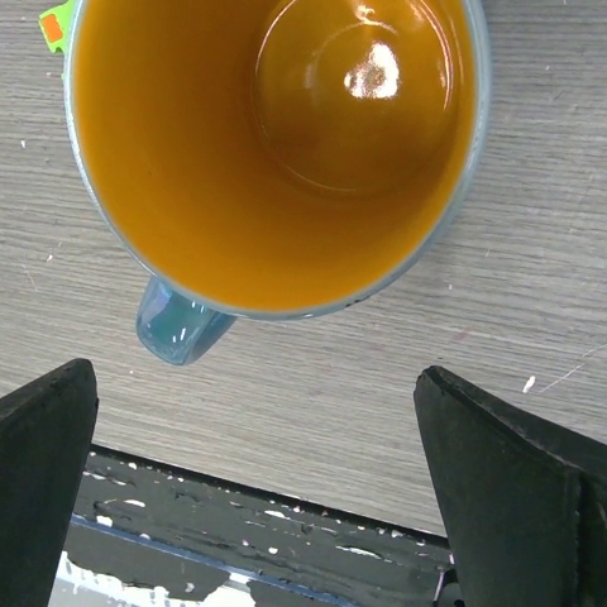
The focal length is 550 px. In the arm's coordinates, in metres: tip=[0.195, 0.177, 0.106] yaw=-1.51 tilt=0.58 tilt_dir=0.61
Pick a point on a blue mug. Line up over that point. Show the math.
Blue mug: pixel (367, 139)
Going straight down, the gripper lands at: (331, 269)
Offset right in the picture ~ 0.013 m
Offset up in the picture ~ 0.055 m
Picture right, in the arm's axes = (cos(yaw), sin(yaw)) = (cos(-1.51), sin(-1.51)) = (0.061, -0.998)
Picture up, in the arm's axes = (-sin(yaw), cos(yaw)) = (0.998, 0.061)
Move = offset right * picture right + offset up * picture up = 0.013 * (0.061, -0.998) + 0.055 * (0.998, 0.061) = (0.056, -0.010) m
Goal = tip + move = (0.195, 0.177) + (0.056, -0.010) = (0.251, 0.167) m
Length of the move = sqrt(0.056**2 + (-0.010)**2) = 0.057 m
Lined up before moving (within 0.02 m)? 0.057 >= 0.02, so no
